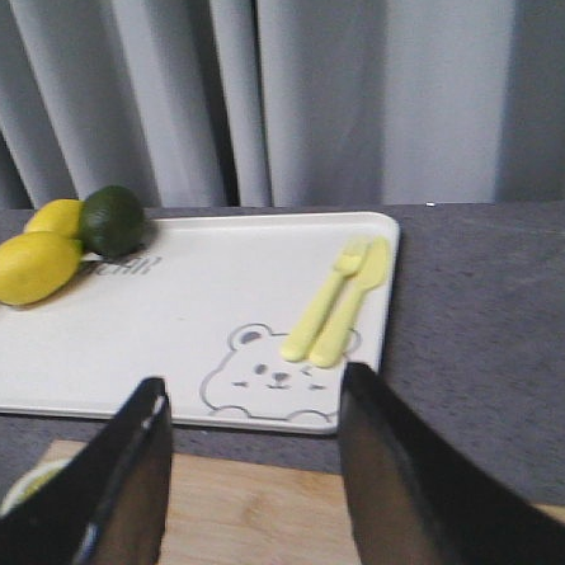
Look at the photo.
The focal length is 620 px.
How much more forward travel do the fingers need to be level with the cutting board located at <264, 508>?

18.0cm

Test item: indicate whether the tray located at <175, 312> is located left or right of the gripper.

left

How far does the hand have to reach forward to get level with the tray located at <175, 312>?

39.0cm

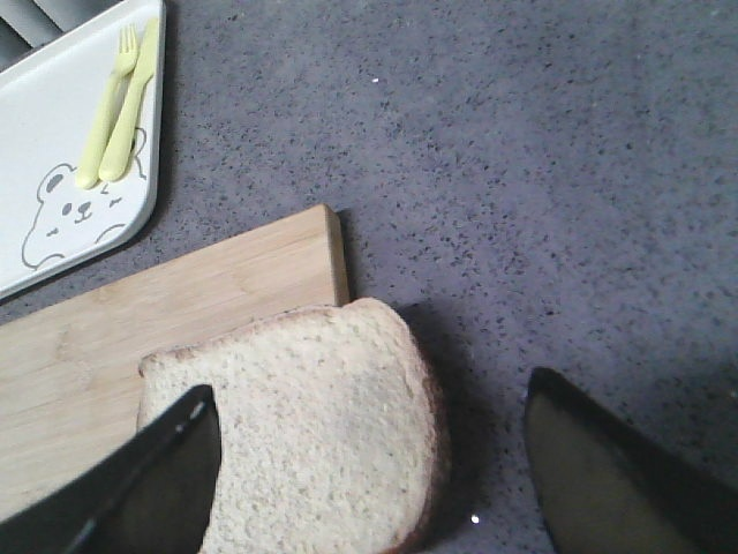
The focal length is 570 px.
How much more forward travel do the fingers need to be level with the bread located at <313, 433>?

8.5cm

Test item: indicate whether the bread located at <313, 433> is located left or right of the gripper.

left

